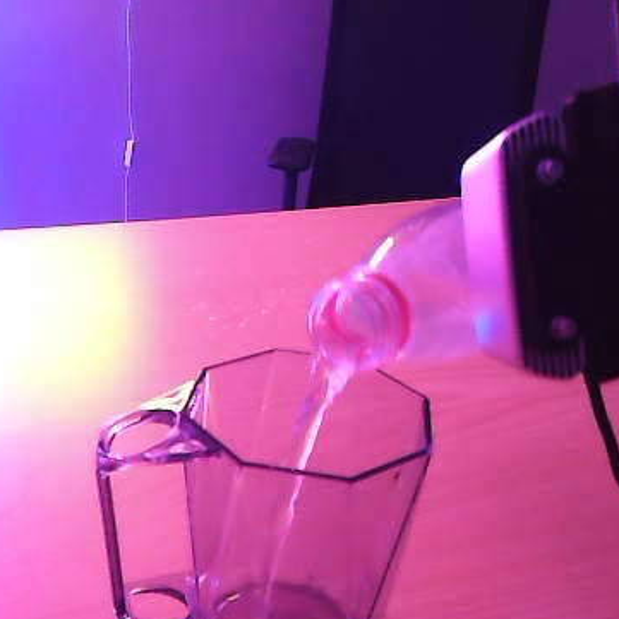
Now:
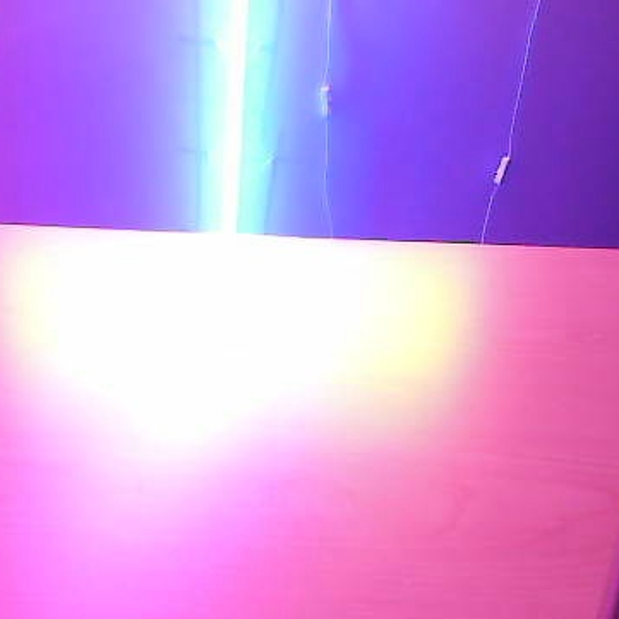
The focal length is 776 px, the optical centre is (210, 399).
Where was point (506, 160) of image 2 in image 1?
[131, 142]
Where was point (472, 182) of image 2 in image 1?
[105, 165]
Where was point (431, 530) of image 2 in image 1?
[1, 512]
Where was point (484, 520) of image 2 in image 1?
[54, 490]
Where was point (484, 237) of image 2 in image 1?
[127, 214]
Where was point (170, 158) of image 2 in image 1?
out of view
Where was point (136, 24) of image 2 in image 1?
out of view
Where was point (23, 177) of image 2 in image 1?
out of view
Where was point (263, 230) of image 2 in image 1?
out of view
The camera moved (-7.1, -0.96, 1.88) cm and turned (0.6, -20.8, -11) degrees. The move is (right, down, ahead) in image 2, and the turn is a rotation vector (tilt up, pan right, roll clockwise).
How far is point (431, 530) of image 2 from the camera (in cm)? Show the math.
Same point in image 1: (1, 512)
Lens distortion: small
With the camera's turn undone = (1, 512) rotated by (-0.6, 20.8, 11) degrees = (268, 502)
Shift in x = 268 - 431 = -163 px
Pixels from centre = 268 - 210 = 58 px
Depth = (focal length × move right - pixels from centre × move ahead) / shift = (776 × (-7.1) - 58 × 1.88) / (-163) = (-5509.6 - 109.04) / (-163) = -5618.64 / (-163) = 34.5 cm
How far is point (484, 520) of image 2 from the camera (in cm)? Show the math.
Same point in image 1: (54, 490)
Lens distortion: small
With the camera's turn undone = (54, 490) rotated by (-0.6, 20.8, 11) degrees = (322, 493)
Shift in x = 322 - 484 = -162 px
Pixels from centre = 322 - 210 = 112 px
Depth = (focal length × move right - pixels from centre × move ahead) / shift = (776 × (-7.1) - 112 × 1.88) / (-162) = (-5509.6 - 210.56) / (-162) = -5720.16 / (-162) = 35.3 cm
